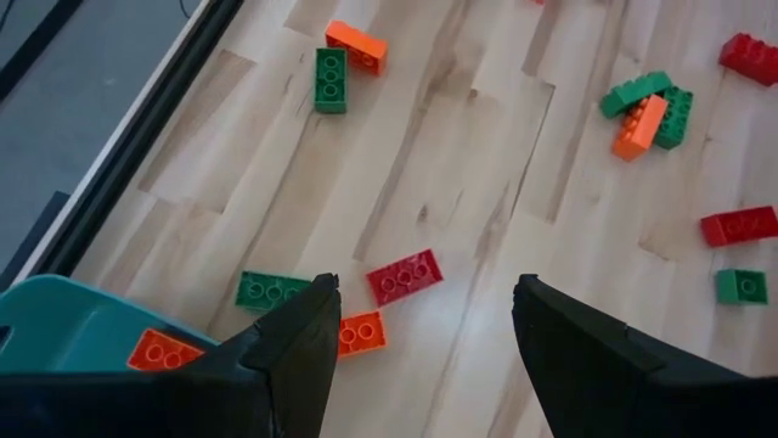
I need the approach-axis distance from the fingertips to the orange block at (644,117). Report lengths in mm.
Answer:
About 318 mm.
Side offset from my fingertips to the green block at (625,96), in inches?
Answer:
Right by 9.1 in.
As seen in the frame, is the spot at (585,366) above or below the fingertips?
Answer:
Below.
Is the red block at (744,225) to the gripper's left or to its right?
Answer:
Right.
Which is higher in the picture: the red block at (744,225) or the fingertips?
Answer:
The red block at (744,225).
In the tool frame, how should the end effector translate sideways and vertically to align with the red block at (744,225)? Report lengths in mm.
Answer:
Right by 340 mm, then down by 80 mm.
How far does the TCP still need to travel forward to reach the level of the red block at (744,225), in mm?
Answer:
About 269 mm.
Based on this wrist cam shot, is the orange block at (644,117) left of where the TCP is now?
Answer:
No.
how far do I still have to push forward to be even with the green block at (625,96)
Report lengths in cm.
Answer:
About 33.1 cm.
